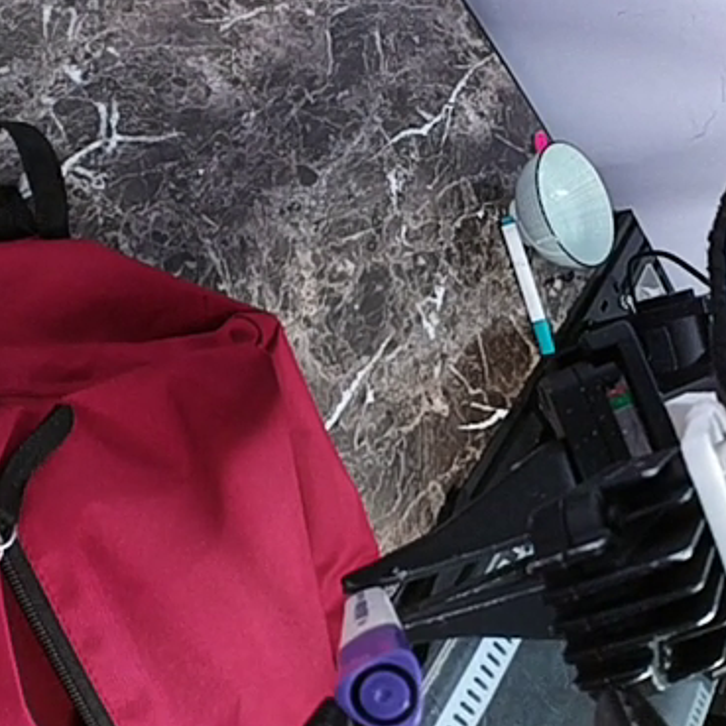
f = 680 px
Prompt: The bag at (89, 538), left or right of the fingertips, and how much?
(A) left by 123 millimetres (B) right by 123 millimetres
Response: (A) left by 123 millimetres

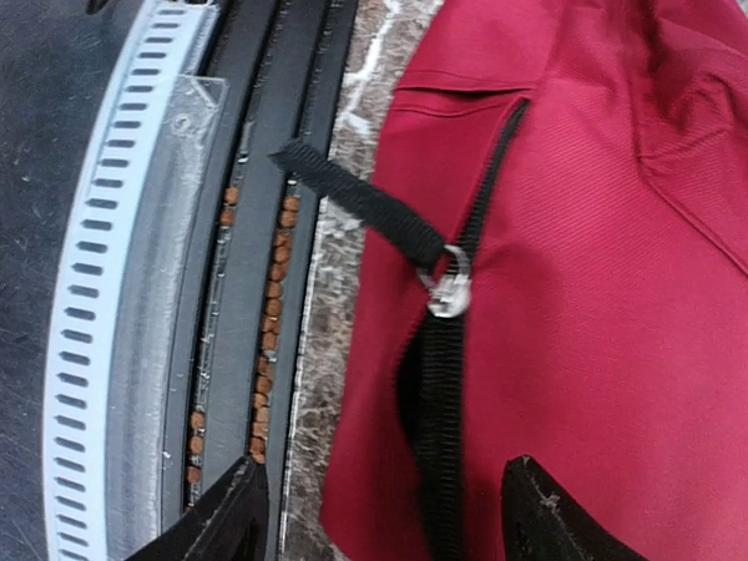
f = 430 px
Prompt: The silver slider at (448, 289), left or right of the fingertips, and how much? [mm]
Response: right by 15 millimetres

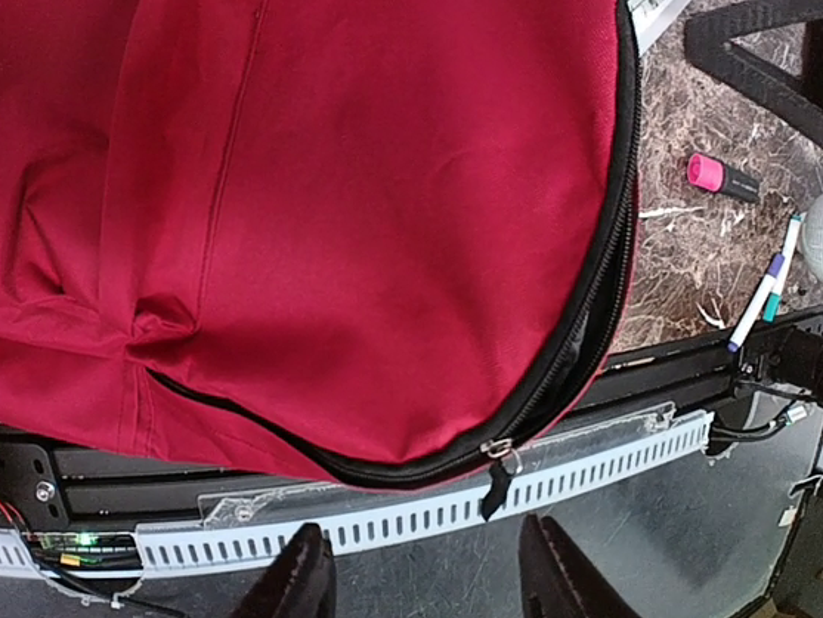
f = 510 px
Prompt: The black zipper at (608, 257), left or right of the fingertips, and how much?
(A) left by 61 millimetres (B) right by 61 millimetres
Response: (B) right by 61 millimetres

